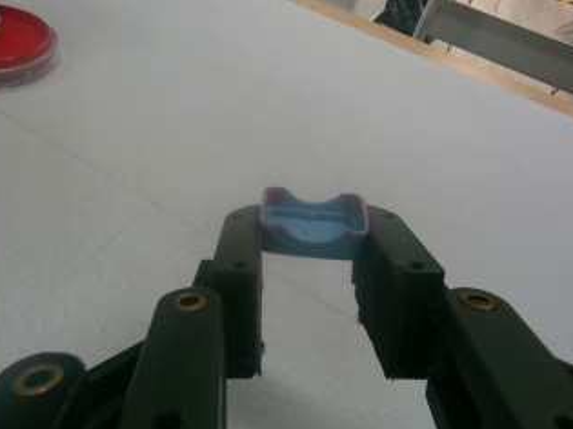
1. Depth estimate for the surface at (182, 251), please.
A: 8.0cm
B: 16.6cm
B
2. Depth estimate for the surface at (130, 171), please.
A: 19.0cm
B: 40.0cm
C: 84.2cm
A
3. Depth estimate for the surface at (88, 100), please.
A: 66.5cm
B: 22.0cm
C: 38.3cm
D: 12.7cm
B
4. Depth estimate for the surface at (422, 279), please.
A: 7.0cm
B: 4.6cm
A
5. Depth estimate for the surface at (513, 188), please.
A: 50.5cm
B: 25.6cm
C: 99.5cm
B
6. Depth estimate for the surface at (315, 220), please.
A: 8.5cm
B: 4.1cm
A
7. Compute the depth of the surface at (553, 340) in camera coordinates.
A: 18.0cm
B: 9.4cm
A
